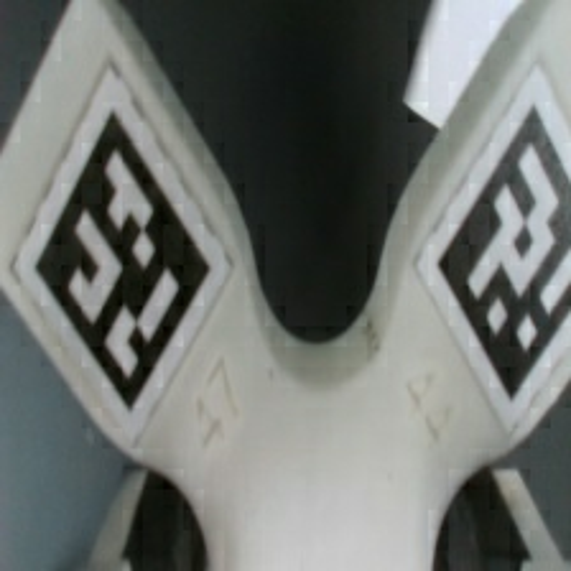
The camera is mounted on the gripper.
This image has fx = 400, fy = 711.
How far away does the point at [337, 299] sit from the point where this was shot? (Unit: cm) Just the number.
13.3
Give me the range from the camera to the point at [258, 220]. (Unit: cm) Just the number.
12.8
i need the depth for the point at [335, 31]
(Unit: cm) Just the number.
12.0
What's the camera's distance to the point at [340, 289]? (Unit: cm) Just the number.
13.3
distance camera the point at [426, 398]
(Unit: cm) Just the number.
6.9
